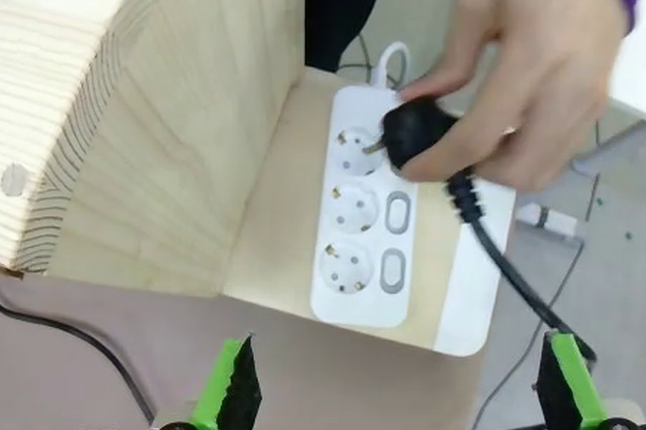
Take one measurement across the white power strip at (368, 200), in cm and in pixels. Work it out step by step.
Real size: about 17.6 cm
Endpoints: (357, 324), (379, 87)
Apparent size = sqrt((379 - 357)^2 + (324 - 87)^2) = 238 px
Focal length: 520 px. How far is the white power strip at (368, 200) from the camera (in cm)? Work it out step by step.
Distance = focal length * real size / apparent size = 520 * 17.6 / 238 = 38.5 cm
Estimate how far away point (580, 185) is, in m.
1.481
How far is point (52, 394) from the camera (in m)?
0.382
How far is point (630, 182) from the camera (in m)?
1.509
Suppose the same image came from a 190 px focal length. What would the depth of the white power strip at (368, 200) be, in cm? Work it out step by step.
Distance = focal length * real size / apparent size = 190 * 17.6 / 238 = 14.1 cm
